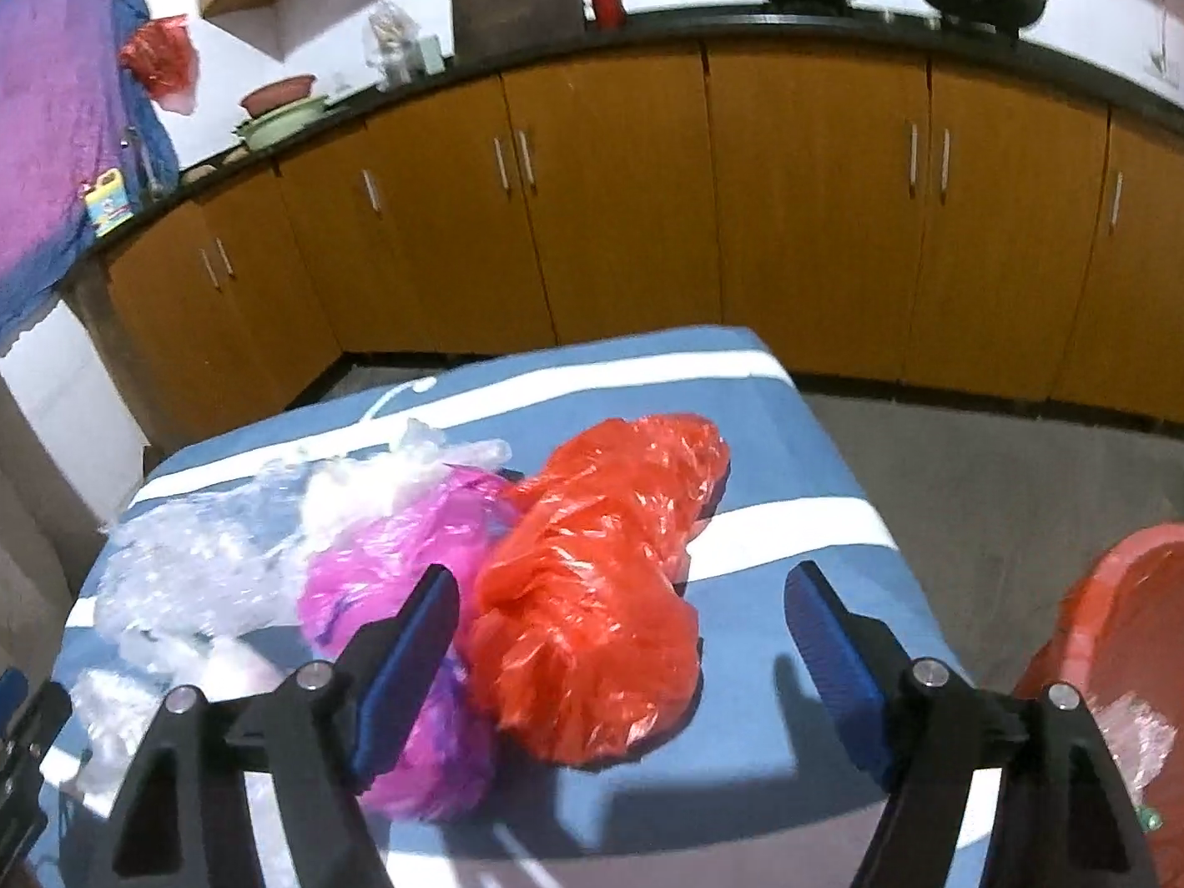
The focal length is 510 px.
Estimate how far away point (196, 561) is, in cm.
16.0
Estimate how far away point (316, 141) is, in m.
0.926
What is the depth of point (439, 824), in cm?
13.0
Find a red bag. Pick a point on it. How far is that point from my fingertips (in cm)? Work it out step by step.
Where the fingertips would meet: at (628, 582), depth ≈ 12.9 cm
Red bag: at (577, 648), depth ≈ 12.9 cm
Forward = object depth − fingertip depth = 12.9 − 12.9 = 0.0 cm
Right of the fingertips ≈ -1.3 cm
Down from the fingertips ≈ 1.9 cm
Distance = √(forward² + right² + down²) = √(0.0² + (-1.3)² + 1.9²) = 2.3 cm
